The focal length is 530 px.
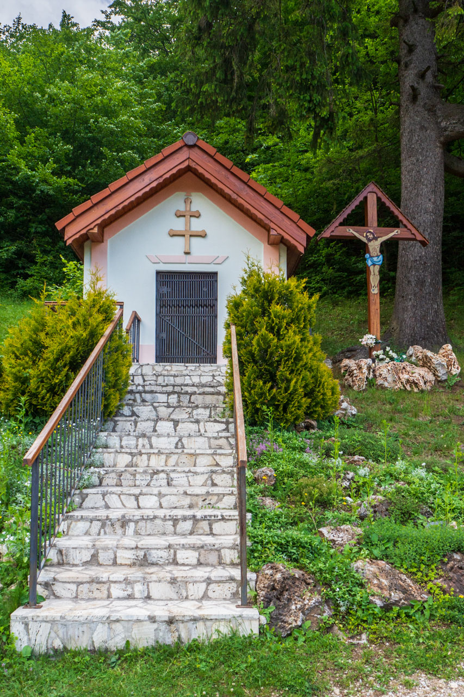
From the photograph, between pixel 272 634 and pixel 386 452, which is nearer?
pixel 272 634

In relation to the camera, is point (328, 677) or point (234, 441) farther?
point (234, 441)

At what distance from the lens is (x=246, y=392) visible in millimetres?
6223

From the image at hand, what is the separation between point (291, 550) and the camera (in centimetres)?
401

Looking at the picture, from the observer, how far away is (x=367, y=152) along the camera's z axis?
1241 centimetres

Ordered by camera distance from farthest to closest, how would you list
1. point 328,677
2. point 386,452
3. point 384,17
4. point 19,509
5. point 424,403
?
point 384,17 > point 424,403 > point 386,452 > point 19,509 > point 328,677

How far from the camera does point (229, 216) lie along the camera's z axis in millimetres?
9180

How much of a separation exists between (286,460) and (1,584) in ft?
9.02

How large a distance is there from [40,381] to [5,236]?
13.3m

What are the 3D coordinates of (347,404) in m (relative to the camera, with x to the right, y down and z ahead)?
(1.57, 0.77, 7.23)

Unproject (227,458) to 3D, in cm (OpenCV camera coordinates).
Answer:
(-5, 112, 545)

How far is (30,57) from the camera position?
17500 mm

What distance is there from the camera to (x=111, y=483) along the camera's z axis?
514cm

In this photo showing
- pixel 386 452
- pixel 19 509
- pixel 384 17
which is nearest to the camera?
pixel 19 509

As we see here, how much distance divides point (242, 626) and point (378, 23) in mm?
14006

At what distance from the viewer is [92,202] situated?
8.66m

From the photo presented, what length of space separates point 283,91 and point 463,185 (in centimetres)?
782

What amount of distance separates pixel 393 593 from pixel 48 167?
1565 cm

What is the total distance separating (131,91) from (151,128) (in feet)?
4.40

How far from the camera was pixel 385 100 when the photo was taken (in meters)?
15.3

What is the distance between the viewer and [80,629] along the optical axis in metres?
3.45

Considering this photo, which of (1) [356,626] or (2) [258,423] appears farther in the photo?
(2) [258,423]

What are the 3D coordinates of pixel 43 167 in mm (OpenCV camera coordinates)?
(-5669, -5415, 15977)
